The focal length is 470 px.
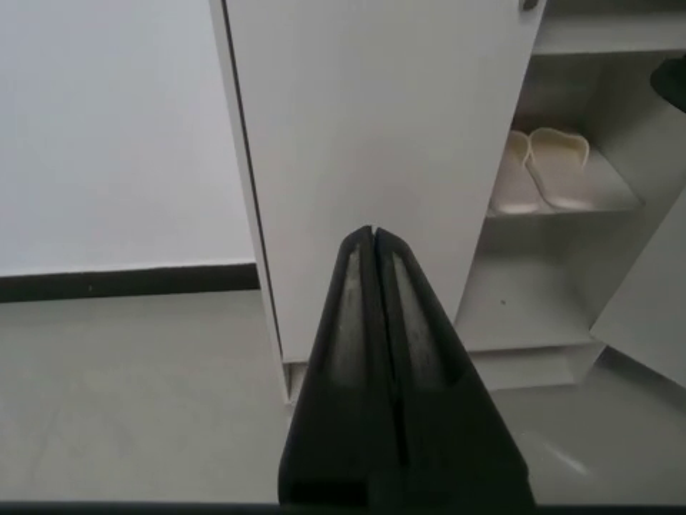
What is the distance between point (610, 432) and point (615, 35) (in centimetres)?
62.8

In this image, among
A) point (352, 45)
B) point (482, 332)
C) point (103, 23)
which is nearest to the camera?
point (352, 45)

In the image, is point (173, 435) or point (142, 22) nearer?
point (142, 22)

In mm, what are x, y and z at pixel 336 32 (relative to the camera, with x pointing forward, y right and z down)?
(364, -5, -173)

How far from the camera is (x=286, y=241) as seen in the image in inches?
20.08

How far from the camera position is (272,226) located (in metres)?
0.49

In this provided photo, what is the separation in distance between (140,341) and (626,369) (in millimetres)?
902

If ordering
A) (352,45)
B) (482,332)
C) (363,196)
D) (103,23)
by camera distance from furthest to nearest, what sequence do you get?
(482,332)
(103,23)
(363,196)
(352,45)

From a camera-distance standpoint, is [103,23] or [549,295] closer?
[103,23]

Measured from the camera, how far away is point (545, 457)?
75.9cm

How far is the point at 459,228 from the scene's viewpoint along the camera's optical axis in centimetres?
53.0

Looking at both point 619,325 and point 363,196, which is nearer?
point 363,196

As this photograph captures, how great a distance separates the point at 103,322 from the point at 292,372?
0.40m

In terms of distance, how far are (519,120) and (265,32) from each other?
19.78 inches

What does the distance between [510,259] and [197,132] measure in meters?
0.56

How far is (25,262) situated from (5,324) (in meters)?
0.14

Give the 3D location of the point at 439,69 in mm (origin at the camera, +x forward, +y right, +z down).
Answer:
(395, 80, -156)

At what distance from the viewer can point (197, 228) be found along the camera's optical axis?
33.34 inches

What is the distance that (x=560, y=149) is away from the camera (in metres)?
0.67

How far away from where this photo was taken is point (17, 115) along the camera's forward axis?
2.214ft

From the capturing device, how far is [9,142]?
0.70 m

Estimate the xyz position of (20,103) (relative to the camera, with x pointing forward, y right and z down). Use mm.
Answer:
(665, -459, -219)

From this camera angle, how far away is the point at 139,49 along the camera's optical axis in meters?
0.63
